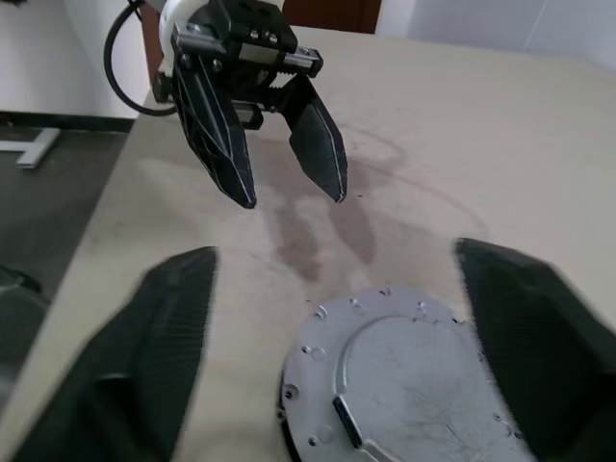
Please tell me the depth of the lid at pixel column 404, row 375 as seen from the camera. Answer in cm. approx. 13.1 centimetres
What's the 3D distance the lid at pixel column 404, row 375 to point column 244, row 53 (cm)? approx. 15.5 centimetres
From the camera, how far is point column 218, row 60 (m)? approx. 0.175 metres
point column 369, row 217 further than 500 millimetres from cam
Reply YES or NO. NO
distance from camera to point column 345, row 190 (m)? approx. 0.173 metres
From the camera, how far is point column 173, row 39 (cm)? approx. 16.9 centimetres
